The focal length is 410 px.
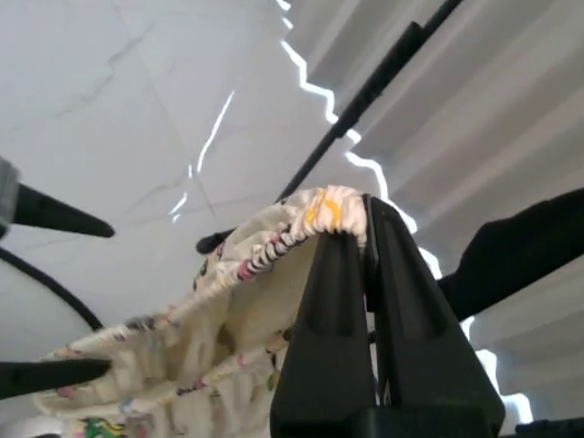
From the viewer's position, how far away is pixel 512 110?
1121mm

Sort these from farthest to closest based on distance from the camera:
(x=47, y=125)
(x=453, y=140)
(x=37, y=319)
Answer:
(x=453, y=140), (x=47, y=125), (x=37, y=319)

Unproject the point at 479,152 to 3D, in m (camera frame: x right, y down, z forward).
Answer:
(0.593, -0.211, 1.237)

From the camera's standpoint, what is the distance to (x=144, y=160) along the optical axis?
3.768 ft

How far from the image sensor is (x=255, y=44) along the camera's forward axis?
158.5 centimetres

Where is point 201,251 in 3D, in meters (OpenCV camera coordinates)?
(-0.238, 0.087, 1.092)

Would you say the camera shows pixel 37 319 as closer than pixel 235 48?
Yes

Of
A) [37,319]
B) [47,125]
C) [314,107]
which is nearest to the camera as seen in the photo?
[37,319]

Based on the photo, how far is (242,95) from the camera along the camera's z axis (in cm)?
143.4

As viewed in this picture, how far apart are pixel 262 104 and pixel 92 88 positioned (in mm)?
538

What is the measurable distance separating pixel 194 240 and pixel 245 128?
458 millimetres

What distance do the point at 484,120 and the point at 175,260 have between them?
98.0cm

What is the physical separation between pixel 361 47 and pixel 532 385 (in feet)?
4.354

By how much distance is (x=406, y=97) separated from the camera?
1.377 metres

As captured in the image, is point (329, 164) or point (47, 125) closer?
point (47, 125)

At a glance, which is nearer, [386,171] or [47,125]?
[47,125]

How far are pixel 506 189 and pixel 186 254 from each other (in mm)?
956

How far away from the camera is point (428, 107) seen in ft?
4.403

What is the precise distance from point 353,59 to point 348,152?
0.354 metres

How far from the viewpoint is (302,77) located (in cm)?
162.2

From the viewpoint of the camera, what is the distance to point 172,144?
121.2 cm

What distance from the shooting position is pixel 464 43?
1176 mm

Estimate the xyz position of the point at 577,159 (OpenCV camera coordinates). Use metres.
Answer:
(0.763, -0.159, 1.022)
